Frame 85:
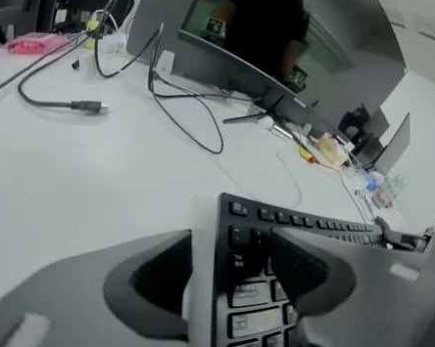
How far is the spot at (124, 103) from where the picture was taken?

19.7cm

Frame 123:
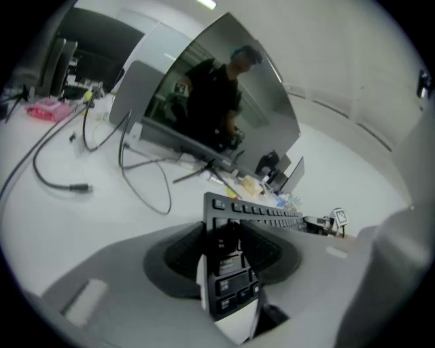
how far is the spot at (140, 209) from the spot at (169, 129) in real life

21.2cm

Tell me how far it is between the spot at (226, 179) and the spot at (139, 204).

43.2cm

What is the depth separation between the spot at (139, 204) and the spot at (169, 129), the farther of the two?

7.0cm

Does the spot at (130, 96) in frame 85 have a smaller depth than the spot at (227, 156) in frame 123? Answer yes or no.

yes

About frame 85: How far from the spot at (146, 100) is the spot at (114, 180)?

16.6cm

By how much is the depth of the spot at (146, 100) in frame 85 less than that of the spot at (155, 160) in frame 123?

8.1cm

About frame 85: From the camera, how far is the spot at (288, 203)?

22.2cm

